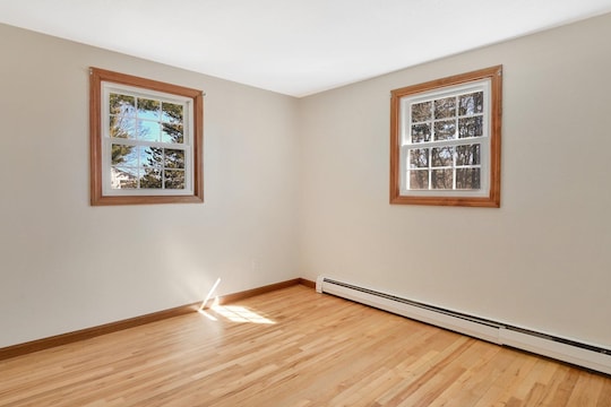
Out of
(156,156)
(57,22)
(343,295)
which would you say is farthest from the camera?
(343,295)

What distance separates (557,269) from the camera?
2.69m

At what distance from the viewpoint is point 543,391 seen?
224 centimetres

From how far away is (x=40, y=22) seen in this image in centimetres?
251

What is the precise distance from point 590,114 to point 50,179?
425 cm

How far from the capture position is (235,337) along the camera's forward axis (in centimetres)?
302

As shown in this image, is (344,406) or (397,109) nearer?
(344,406)

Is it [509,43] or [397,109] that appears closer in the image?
[509,43]

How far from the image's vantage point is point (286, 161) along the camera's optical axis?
15.1ft

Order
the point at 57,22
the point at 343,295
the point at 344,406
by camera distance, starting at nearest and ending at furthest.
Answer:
the point at 344,406
the point at 57,22
the point at 343,295

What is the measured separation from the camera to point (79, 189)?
289 cm

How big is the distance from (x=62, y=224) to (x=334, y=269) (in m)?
2.95

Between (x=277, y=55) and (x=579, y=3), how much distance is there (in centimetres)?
233

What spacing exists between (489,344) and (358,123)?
259 centimetres

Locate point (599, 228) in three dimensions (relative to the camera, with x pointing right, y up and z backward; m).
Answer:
(2.14, -0.18, -2.50)

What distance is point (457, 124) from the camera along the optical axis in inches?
129

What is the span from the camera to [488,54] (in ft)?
9.81

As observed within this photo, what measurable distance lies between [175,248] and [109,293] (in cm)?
72

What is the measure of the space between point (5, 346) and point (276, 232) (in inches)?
111

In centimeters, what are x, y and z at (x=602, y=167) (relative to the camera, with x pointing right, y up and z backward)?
(215, 26, -248)

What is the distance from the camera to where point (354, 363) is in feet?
8.47

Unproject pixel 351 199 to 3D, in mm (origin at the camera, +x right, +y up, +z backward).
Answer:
(557, 51, -4126)

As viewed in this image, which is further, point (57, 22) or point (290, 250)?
point (290, 250)
